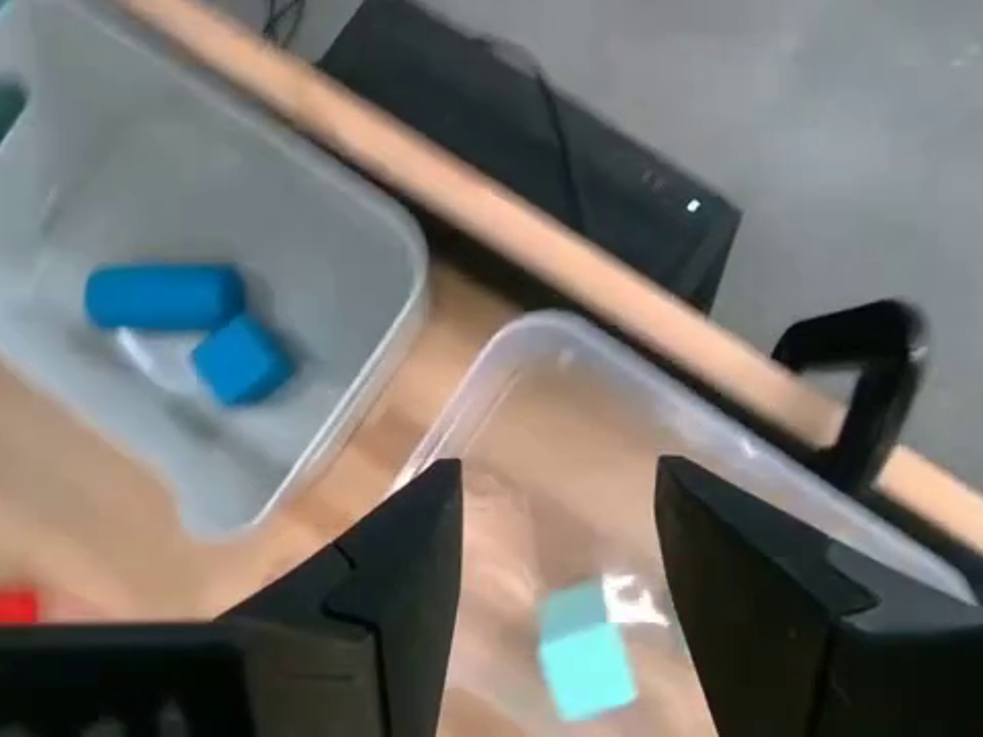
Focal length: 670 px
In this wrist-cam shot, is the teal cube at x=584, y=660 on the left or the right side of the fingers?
Should be right.
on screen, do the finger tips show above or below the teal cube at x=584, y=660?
In the frame, the finger tips are above the teal cube at x=584, y=660.
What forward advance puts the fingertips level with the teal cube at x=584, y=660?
Estimated 98 mm.
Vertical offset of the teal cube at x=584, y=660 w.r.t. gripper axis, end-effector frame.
Moving 132 mm down aligns it.
